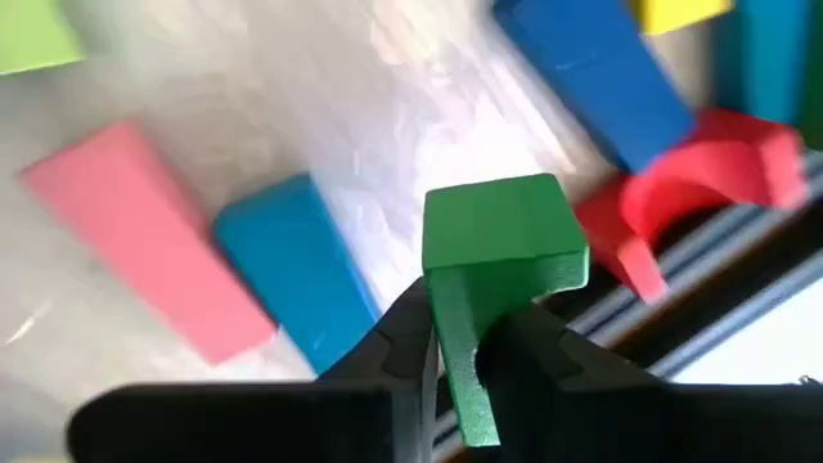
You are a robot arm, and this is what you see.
Which of the pink bar seen at x=147, y=238 and the green block seen at x=495, y=263 is at the front, depth-wise?
A. the green block
B. the pink bar

A. the green block

How far off is the red arch seen at x=696, y=180 from whoever took this picture?
A. 209 mm
B. 313 mm
C. 140 mm
D. 94 mm

C. 140 mm

i need the depth for the blue block seen at x=298, y=283
A. 383 mm
B. 220 mm
C. 126 mm
D. 667 mm

C. 126 mm

how far between the blue block seen at x=298, y=283 and the pink bar seen at x=147, y=238
A. 27 mm
B. 42 mm

B. 42 mm

The pink bar seen at x=147, y=238 length?
A. 161 mm
B. 33 mm
C. 73 mm
D. 352 mm

C. 73 mm

